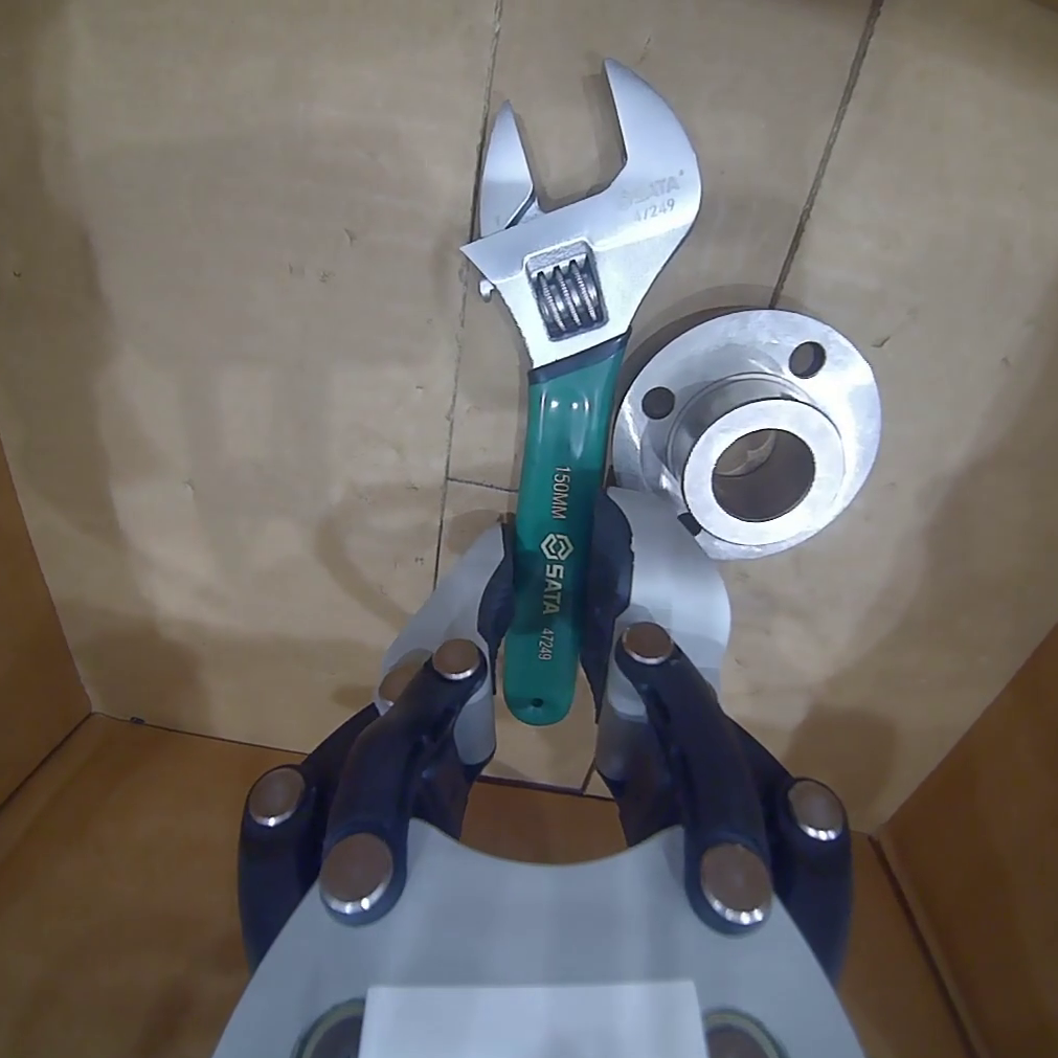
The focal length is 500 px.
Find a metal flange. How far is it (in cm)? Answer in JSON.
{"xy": [756, 415], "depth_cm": 10.5}
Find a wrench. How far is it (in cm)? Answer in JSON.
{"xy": [573, 270], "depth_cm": 10.3}
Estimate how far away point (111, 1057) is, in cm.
11.2
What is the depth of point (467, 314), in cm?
11.2
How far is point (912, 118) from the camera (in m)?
0.09
